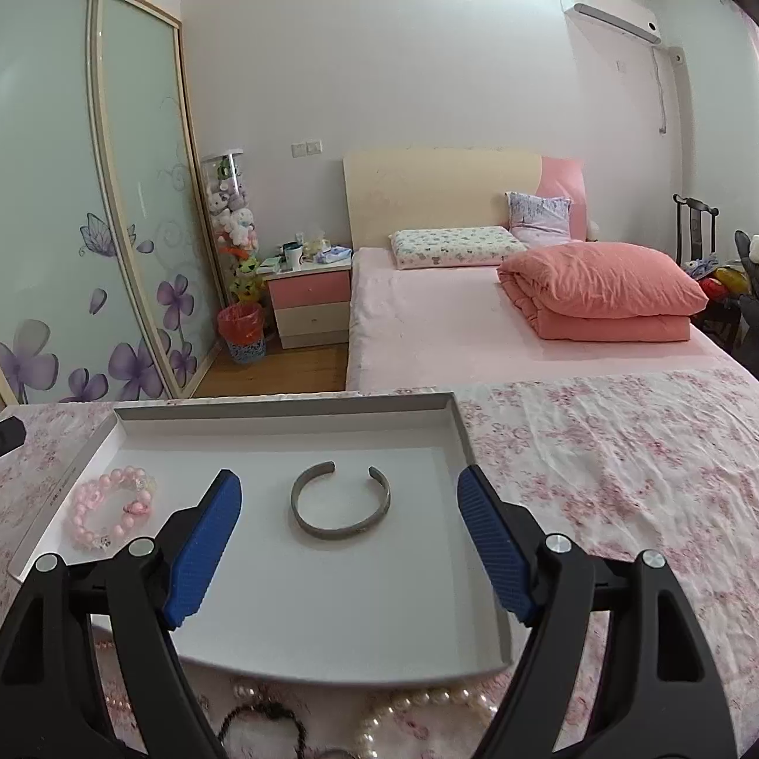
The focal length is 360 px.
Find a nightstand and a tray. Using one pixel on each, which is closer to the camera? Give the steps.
Nightstand: at (310, 299), depth ≈ 188.2 cm
Tray: at (394, 604), depth ≈ 17.2 cm
Comparison: 17.2 < 188.2
Answer: tray
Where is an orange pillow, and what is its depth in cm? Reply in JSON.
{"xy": [585, 280], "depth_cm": 86.9}
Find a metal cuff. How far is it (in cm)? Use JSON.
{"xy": [326, 467], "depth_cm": 25.9}
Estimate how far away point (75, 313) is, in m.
0.996
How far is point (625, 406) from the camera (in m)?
0.277
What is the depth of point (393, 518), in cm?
22.3
